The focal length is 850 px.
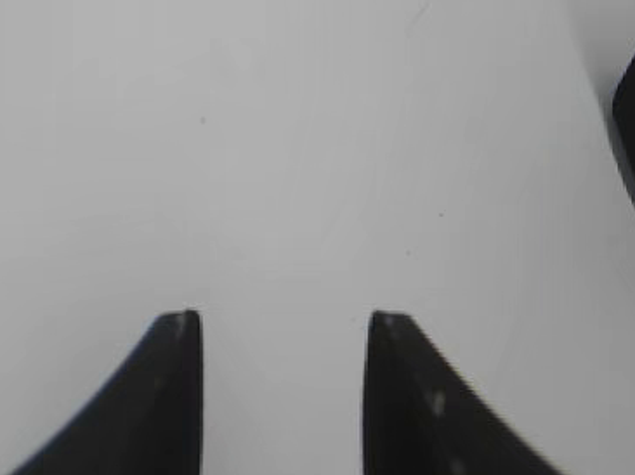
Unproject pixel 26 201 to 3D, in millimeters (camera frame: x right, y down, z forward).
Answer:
(-145, -17, 419)

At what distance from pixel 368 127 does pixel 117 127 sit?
0.136 m

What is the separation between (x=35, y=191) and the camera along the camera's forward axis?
423 mm

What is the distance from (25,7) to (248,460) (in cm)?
31.9

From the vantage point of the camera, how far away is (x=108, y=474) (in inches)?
3.13

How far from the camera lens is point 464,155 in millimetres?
451

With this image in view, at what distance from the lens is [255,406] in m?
0.362

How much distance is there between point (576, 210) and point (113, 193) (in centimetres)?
23.1

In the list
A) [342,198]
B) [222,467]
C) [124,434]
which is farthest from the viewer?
[342,198]

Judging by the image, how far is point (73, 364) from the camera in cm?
36.8

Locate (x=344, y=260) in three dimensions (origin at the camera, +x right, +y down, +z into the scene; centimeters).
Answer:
(1.3, 1.1, 40.8)

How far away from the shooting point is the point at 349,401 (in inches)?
14.43

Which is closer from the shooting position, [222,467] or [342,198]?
[222,467]

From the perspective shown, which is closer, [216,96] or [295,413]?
[295,413]

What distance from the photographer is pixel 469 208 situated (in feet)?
1.412

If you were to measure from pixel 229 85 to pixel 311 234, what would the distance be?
0.374ft

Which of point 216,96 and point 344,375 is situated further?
point 216,96

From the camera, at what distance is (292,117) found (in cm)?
46.4

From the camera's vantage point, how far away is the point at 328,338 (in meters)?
0.383

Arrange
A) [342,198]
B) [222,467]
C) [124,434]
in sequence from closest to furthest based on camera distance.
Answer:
[124,434], [222,467], [342,198]

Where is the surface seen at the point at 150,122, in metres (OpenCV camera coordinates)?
(-0.091, -0.062, 0.456)

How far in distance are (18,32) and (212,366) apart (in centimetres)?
25.6
